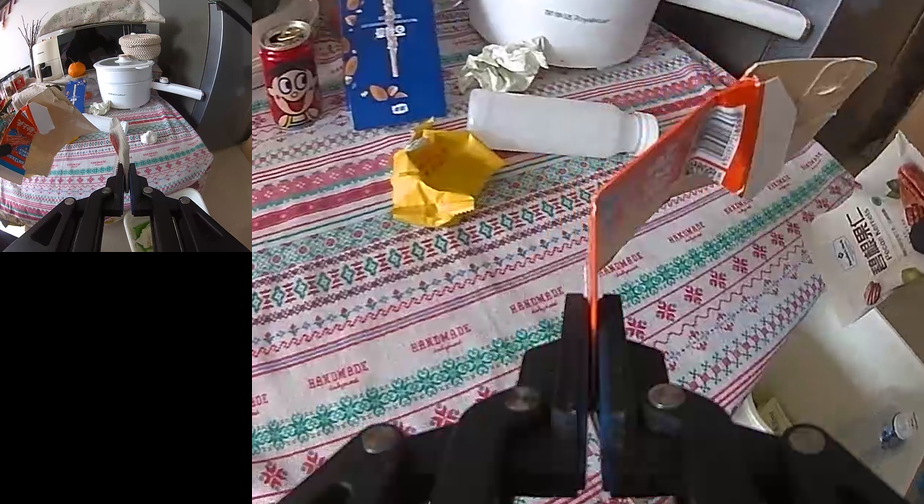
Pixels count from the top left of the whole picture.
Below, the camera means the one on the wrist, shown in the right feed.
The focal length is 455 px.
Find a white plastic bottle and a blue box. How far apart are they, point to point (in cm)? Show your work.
White plastic bottle: pixel (553, 126), depth ≈ 36.1 cm
Blue box: pixel (391, 33), depth ≈ 35.7 cm
Difference in the image plane ≈ 17.1 cm
Depth difference = 36.1 − 35.7 = 0.4 cm
Total distance = √(difference in the image plane² + depth difference²) = √(17.1² + 0.4²) = 17.1 cm
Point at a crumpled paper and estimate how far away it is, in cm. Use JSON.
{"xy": [505, 66], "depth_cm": 39.7}
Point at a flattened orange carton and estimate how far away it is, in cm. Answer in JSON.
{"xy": [671, 166], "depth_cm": 13.2}
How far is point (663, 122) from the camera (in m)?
0.455
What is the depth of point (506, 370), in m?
0.255
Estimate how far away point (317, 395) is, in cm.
20.9
